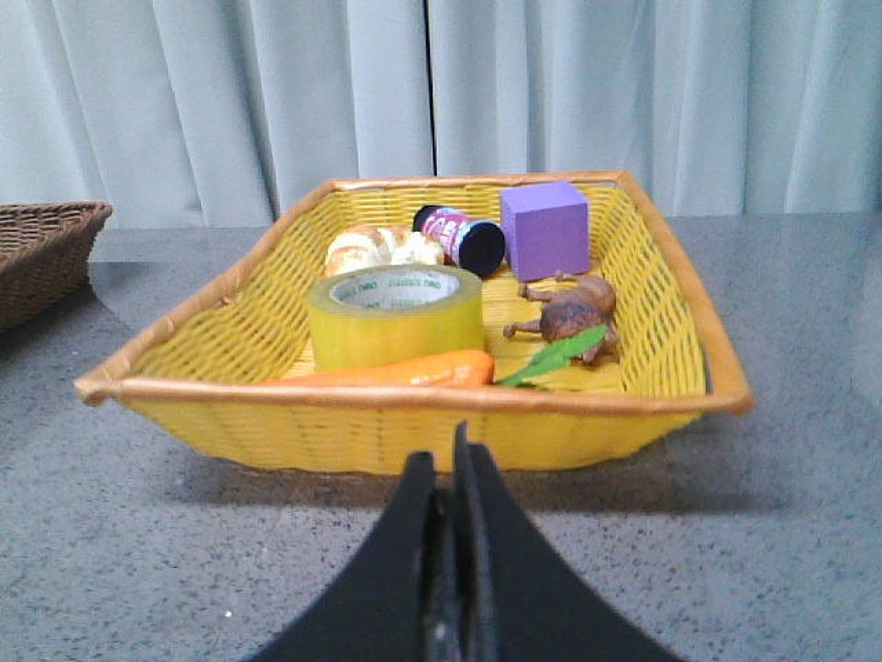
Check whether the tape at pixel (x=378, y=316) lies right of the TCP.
No
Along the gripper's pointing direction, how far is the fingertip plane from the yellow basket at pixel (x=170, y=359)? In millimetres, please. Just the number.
220
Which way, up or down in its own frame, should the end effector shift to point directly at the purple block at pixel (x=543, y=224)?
down
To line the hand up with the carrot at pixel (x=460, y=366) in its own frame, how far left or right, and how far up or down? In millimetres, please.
8 to the right, 73 down
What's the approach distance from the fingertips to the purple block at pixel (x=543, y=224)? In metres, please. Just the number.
0.423
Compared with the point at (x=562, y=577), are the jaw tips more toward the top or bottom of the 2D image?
Top
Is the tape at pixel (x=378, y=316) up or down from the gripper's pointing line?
down
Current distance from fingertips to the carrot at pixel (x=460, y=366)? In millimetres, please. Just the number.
224
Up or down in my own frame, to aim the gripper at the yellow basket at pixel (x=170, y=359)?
down
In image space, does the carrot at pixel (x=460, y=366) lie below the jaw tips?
No
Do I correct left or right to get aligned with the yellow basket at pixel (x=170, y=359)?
left
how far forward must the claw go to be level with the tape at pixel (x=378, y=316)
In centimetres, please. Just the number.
25.3
